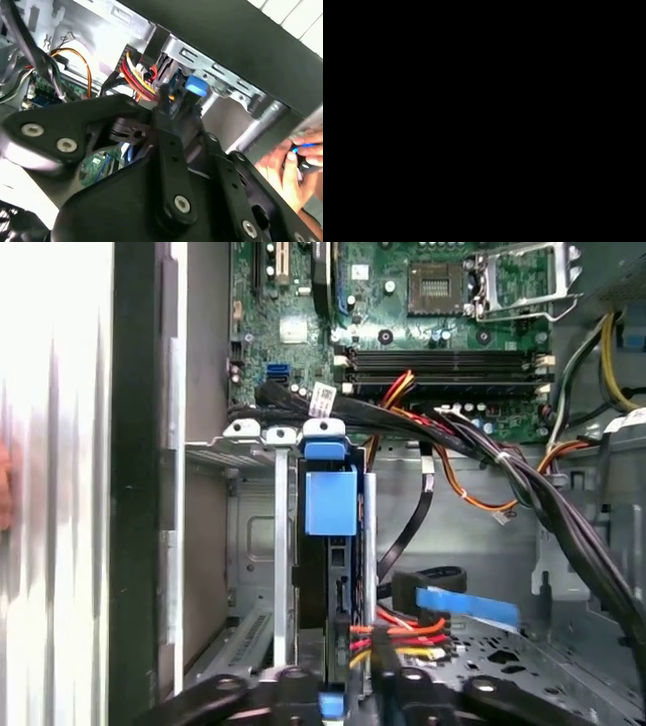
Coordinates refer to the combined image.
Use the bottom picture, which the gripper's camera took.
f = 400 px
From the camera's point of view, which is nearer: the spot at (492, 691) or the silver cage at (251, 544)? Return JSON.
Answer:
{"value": "spot at (492, 691)"}
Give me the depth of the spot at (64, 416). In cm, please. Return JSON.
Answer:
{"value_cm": 33.1}
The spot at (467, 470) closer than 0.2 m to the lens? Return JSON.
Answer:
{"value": false}
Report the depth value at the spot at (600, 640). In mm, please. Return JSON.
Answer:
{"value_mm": 247}
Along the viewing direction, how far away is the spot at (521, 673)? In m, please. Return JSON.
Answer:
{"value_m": 0.243}
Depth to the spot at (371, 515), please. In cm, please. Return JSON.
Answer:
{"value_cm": 17.6}
